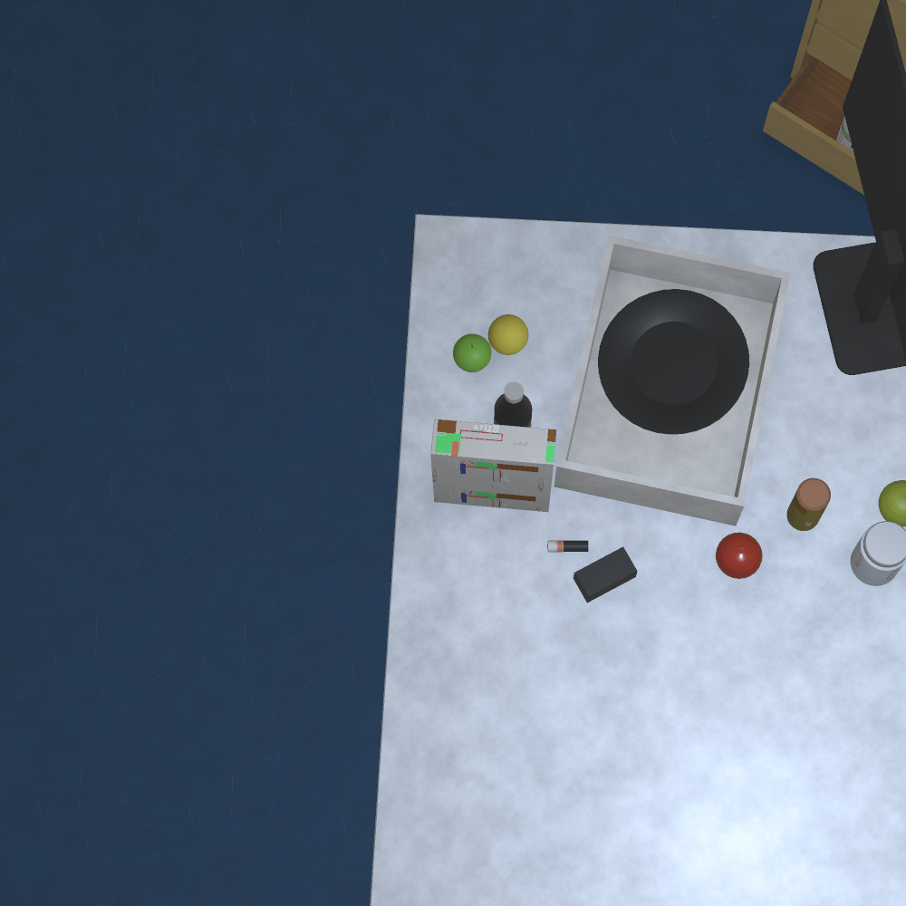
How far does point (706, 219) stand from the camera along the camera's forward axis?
4.715 m

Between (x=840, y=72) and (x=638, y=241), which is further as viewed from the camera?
(x=840, y=72)

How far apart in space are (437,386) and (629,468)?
344 millimetres

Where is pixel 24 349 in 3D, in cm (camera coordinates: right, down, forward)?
(-86.8, -21.0, 465.3)

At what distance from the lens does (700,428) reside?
365.7 cm

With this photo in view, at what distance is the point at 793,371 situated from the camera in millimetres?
3786

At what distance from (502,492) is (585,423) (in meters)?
0.218

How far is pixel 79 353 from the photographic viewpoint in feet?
15.252

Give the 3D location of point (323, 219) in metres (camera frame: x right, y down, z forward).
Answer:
(-0.265, -0.479, 4.726)

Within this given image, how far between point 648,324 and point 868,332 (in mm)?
378

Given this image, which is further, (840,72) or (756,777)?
(840,72)

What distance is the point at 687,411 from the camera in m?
3.671

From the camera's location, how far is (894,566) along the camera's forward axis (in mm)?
3573

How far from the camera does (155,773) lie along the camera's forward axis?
440.4cm

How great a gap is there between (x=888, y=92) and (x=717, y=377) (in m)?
0.528

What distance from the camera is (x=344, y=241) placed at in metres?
4.711

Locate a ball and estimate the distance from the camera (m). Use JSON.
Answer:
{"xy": [508, 334], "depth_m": 3.741}

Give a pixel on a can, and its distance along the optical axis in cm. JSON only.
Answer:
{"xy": [808, 504], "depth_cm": 358.2}

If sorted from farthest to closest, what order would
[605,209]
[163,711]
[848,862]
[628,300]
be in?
[605,209], [163,711], [628,300], [848,862]
